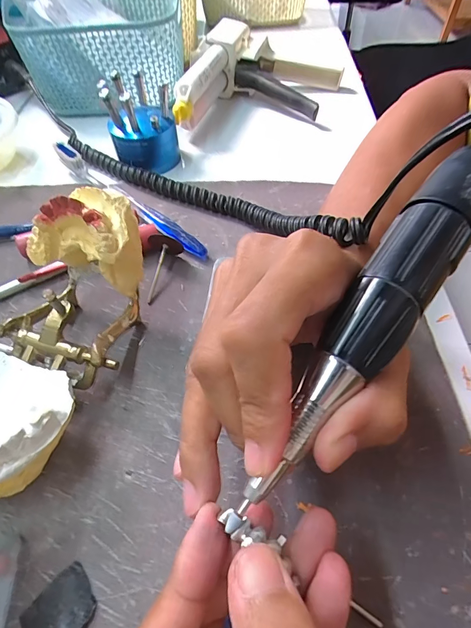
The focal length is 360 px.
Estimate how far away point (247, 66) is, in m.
0.356
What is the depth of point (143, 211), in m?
0.288
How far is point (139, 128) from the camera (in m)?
0.295
